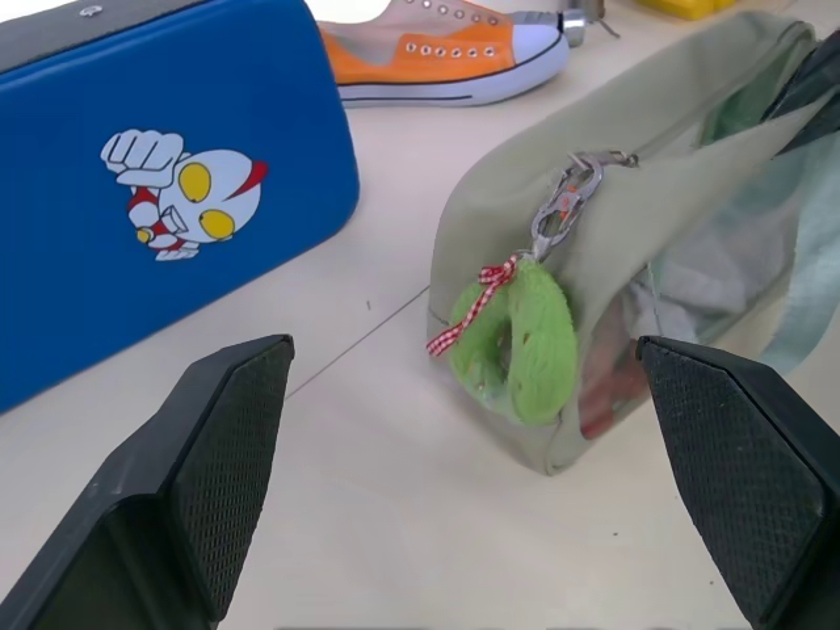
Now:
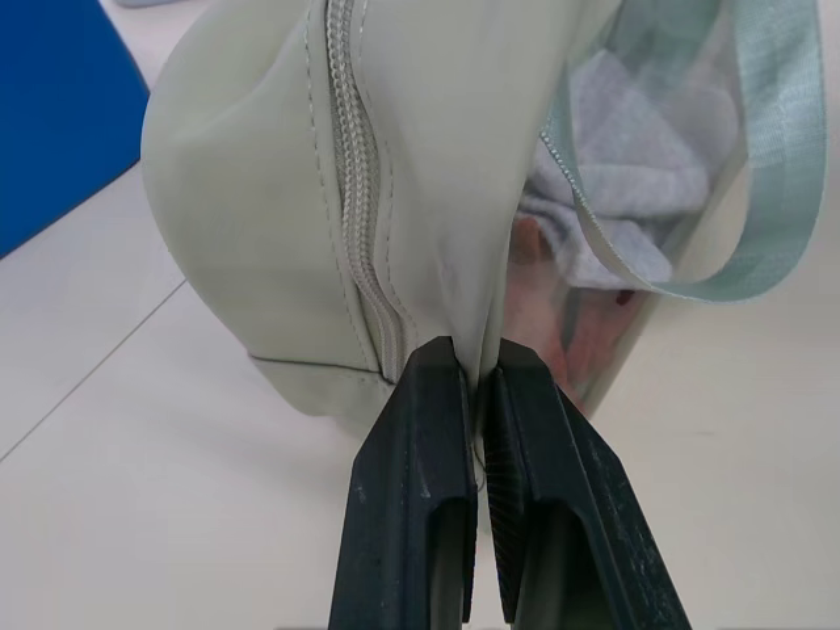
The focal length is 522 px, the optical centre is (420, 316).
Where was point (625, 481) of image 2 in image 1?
on the gripper
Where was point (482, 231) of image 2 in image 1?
moved
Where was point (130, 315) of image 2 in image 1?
[330, 351]
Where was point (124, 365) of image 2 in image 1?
[325, 387]
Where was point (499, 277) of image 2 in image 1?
moved
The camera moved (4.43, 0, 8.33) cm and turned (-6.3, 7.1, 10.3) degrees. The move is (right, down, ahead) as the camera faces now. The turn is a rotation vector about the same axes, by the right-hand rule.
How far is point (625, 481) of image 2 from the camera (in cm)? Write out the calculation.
Same point in image 1: it moves with the camera, so can't triangulate
Depth by eye ≈ 6.3 cm
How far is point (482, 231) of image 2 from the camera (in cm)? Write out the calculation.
Same point in image 1: it moved, so can't triangulate
Depth by eye ≈ 7.7 cm
